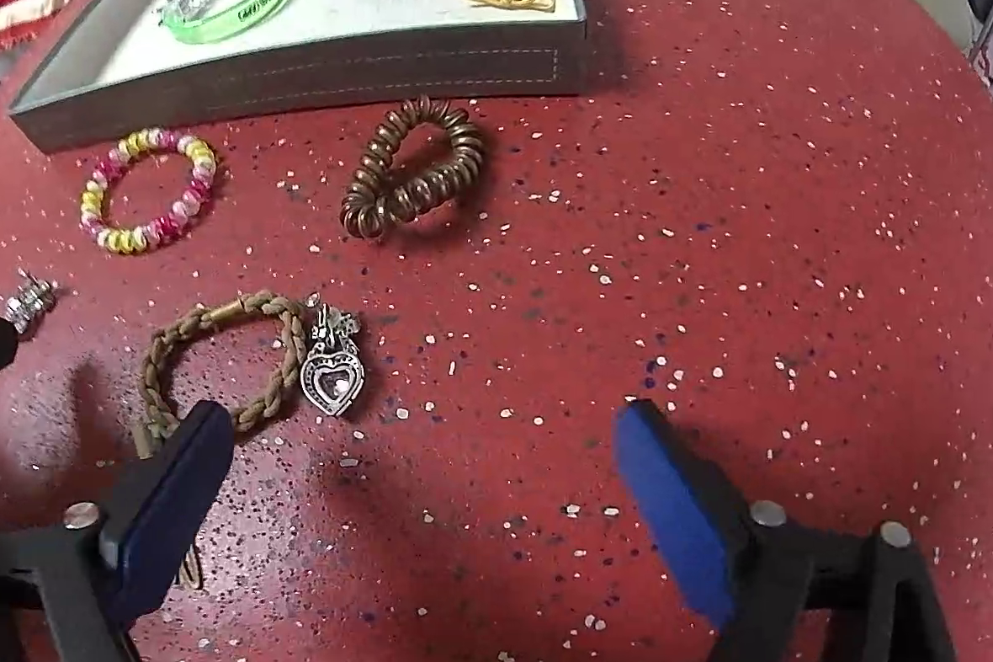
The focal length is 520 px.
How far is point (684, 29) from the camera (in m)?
0.212
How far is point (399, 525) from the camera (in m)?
0.125
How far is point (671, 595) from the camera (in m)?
0.104
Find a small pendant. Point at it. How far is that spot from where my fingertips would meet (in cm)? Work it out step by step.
Where the fingertips would meet: at (426, 410), depth ≈ 12.9 cm
Small pendant: at (331, 370), depth ≈ 14.4 cm
Forward = object depth - fingertip depth = 14.4 - 12.9 = 1.5 cm
Right of the fingertips ≈ -2.7 cm
Down from the fingertips ≈ -0.7 cm
Total distance = sqrt(forward^2 + right^2 + down^2) = sqrt(1.5^2 + (-2.7)^2 + (-0.7)^2) = 3.2 cm
